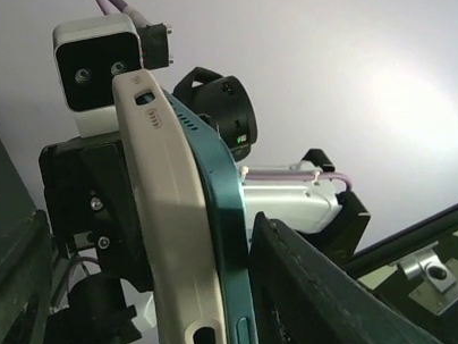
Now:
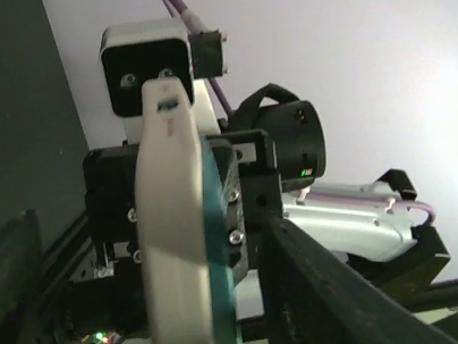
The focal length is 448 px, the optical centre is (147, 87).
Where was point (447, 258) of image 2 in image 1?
[368, 216]
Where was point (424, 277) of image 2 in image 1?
[350, 240]
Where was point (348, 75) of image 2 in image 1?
[259, 69]
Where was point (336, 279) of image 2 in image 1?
on the gripper
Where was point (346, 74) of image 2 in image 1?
[257, 68]
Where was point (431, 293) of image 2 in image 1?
[370, 255]
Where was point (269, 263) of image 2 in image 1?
on the gripper
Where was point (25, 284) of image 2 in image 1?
on the gripper
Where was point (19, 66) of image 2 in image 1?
out of view
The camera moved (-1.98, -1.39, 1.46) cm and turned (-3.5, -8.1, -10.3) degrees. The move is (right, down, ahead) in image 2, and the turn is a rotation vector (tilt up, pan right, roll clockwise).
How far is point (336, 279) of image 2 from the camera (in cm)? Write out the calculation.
Match in image 1: it moves with the camera, so can't triangulate
Depth ≈ 6.5 cm
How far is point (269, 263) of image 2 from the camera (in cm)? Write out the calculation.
Match in image 1: it moves with the camera, so can't triangulate
Depth ≈ 9.1 cm
